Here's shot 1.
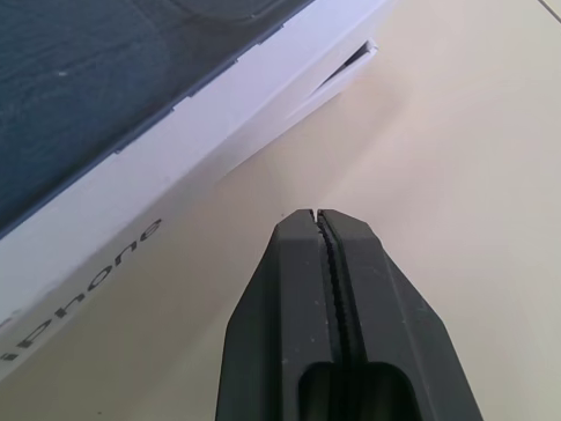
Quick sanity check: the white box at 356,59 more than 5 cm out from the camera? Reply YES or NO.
YES
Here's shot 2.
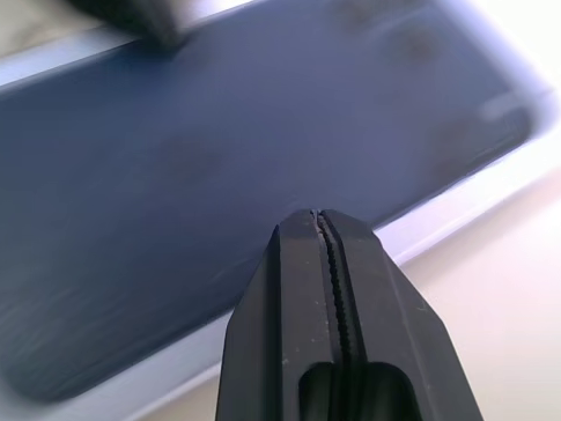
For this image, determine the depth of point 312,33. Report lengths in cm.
Point 312,33 appears at a camera distance of 13.0 cm.
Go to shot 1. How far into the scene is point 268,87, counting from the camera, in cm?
The depth of point 268,87 is 8.8 cm.
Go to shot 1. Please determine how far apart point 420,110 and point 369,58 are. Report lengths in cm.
The 3D distance between point 420,110 and point 369,58 comes to 3.7 cm.
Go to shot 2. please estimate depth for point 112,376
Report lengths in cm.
Point 112,376 is at a depth of 9.0 cm.
